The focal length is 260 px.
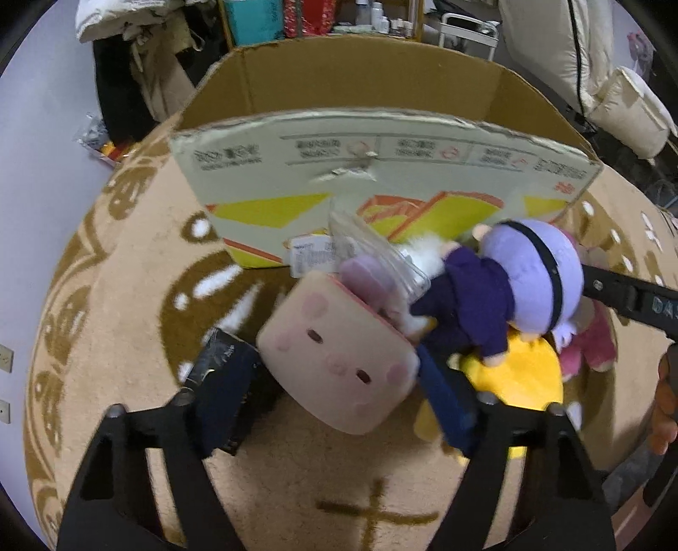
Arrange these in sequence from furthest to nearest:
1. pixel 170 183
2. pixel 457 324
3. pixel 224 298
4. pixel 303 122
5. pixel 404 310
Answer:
pixel 170 183 → pixel 224 298 → pixel 404 310 → pixel 457 324 → pixel 303 122

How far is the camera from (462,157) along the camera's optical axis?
0.09 metres

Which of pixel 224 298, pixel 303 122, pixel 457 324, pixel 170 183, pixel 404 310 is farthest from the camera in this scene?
pixel 170 183

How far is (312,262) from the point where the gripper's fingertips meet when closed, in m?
0.06

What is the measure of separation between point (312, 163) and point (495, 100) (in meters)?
0.23

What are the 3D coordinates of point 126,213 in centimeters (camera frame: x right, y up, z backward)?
(-24.0, 7.2, -22.4)

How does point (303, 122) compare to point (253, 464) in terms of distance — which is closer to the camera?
point (303, 122)

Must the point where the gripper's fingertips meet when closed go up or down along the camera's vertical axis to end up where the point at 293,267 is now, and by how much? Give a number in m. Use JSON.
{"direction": "up", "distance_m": 0.040}

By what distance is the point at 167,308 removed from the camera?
0.16 m

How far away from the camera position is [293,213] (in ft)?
0.40

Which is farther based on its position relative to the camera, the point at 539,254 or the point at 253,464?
the point at 253,464

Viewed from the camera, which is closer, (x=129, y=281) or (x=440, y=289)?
(x=440, y=289)

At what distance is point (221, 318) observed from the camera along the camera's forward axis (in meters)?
0.16

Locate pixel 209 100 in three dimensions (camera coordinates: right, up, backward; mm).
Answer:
(-67, 93, -104)

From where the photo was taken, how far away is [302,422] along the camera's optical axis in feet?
0.44

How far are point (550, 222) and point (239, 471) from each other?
0.28 metres

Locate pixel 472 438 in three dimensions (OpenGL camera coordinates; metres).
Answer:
(0.041, -0.049, -0.060)

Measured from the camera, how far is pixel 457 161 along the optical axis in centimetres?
9.7

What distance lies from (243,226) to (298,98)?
5.62 inches

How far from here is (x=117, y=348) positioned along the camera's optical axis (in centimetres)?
14.8

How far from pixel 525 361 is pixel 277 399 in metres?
0.14

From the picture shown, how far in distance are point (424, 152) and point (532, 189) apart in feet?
0.27

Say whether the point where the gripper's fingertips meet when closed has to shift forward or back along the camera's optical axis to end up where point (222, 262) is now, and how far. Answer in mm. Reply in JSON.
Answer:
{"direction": "forward", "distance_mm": 47}

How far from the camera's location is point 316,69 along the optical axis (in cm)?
16.2

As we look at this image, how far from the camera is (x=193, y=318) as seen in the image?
6.30 inches

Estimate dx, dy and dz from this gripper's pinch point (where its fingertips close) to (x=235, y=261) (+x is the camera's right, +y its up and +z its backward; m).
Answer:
(-0.064, 0.045, -0.031)
